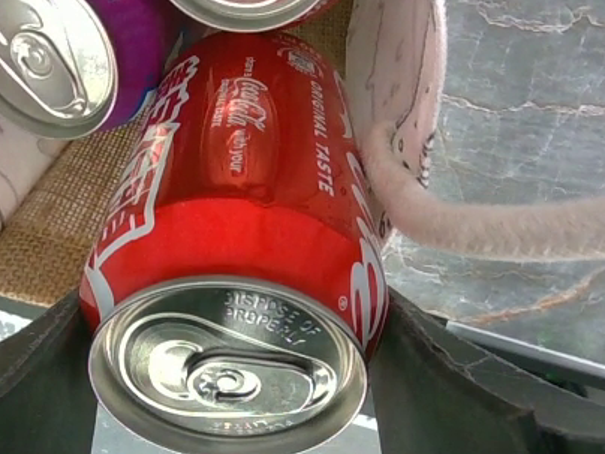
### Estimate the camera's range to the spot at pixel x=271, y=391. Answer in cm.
I'd say 11.3 cm.

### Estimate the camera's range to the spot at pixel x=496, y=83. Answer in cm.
I'd say 27.6 cm.

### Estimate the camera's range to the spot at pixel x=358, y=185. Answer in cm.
I'd say 13.4 cm.

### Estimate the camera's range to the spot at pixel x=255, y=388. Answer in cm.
I'd say 11.3 cm.

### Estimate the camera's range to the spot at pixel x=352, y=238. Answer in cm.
I'd say 11.3 cm.

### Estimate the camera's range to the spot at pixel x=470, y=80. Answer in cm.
I'd say 27.6 cm.

